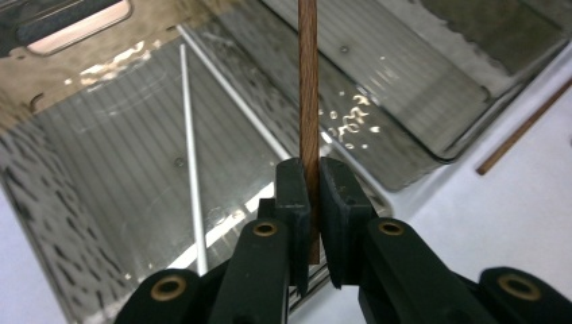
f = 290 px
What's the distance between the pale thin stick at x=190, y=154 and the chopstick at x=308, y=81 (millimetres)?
161 millimeters
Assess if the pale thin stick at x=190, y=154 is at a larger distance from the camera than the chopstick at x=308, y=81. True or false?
True
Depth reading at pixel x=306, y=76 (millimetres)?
101 millimeters
